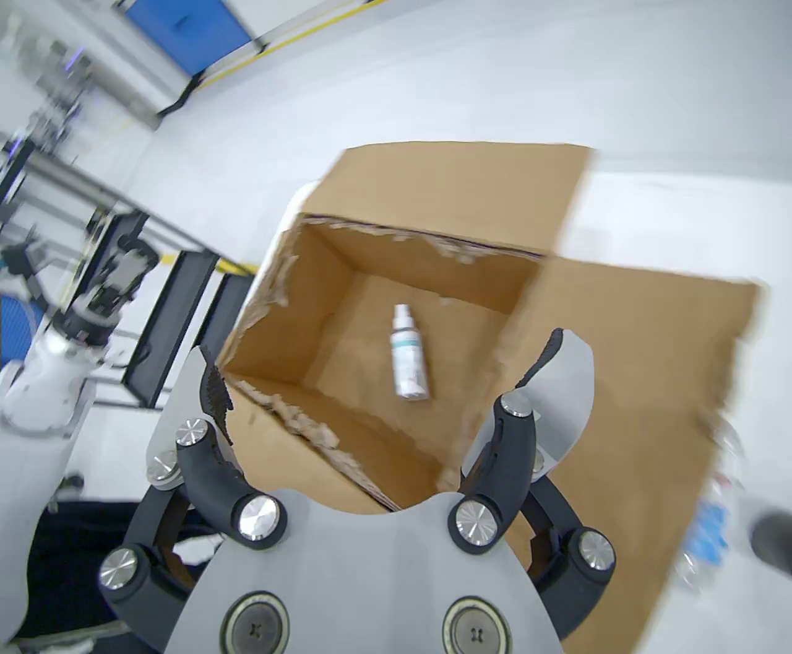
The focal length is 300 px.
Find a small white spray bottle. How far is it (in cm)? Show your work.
Position in the image: (407, 361)
Endpoints: (402, 304), (412, 400)
Size in the image = √((412 − 402)² + (400 − 304)²) = 97 px
True size ≈ 12.8 cm
Distance from the camera = focal length × true size ÷ size in the image = 300 × 12.8 ÷ 97 = 39.6 cm
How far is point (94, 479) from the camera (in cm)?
181.5
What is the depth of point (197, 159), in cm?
267.1
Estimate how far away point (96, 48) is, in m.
2.831
